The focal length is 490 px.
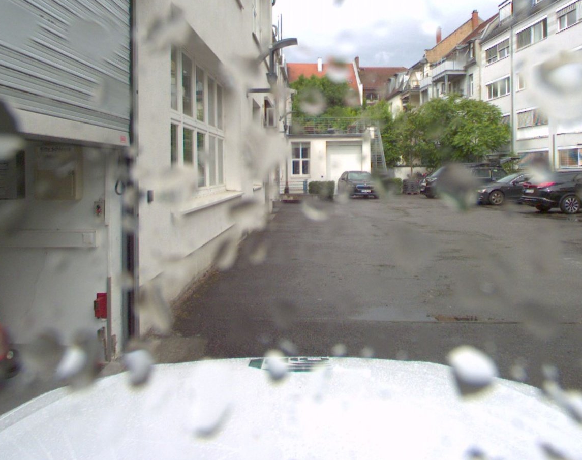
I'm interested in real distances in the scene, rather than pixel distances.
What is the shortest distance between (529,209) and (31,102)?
753 inches

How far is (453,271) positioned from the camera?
704 centimetres

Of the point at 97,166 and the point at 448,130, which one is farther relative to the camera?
the point at 448,130

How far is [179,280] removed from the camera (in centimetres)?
555

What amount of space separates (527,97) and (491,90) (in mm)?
7052

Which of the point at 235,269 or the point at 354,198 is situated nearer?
the point at 235,269

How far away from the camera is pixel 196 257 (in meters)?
6.37

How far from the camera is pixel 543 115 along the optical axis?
34491 mm

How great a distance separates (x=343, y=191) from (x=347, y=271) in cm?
2125

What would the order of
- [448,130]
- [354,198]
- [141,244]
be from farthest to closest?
[448,130]
[354,198]
[141,244]

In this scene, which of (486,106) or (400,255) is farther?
(486,106)

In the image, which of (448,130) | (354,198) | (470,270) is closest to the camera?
(470,270)

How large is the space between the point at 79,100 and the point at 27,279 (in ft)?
5.81

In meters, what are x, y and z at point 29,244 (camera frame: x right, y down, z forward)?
(-2.09, 0.10, 3.95)

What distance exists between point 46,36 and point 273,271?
15.8 feet

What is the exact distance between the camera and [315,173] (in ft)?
109

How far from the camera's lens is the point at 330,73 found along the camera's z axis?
63.1 metres

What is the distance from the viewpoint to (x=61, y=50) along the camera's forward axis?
2.74m

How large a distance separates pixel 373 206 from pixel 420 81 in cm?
4077

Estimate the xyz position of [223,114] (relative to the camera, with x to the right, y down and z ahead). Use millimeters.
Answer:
(-1354, -2305, 9610)

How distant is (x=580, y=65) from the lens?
99.1 feet

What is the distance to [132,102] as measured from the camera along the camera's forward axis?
3.86 metres

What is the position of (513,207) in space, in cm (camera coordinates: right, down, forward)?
(876, -94, 1971)
